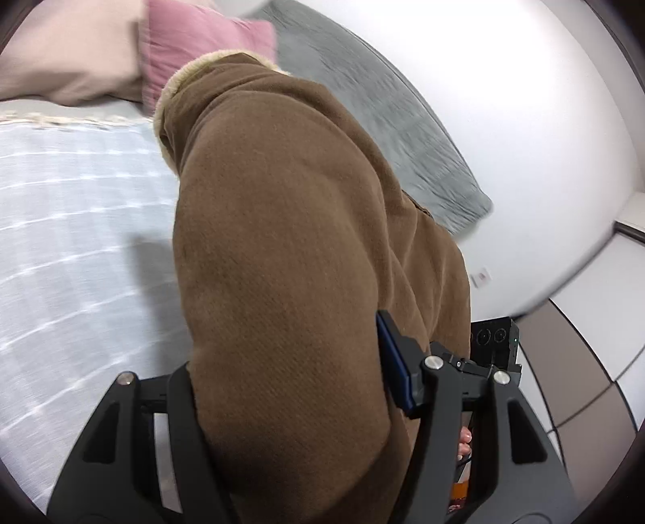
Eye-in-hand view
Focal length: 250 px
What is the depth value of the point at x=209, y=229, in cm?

8.3 cm

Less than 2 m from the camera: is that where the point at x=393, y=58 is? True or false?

true

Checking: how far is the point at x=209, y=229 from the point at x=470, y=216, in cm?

120.0 cm

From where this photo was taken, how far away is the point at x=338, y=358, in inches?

3.0 in

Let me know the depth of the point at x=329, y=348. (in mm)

76 mm

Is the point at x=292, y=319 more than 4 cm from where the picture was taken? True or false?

true

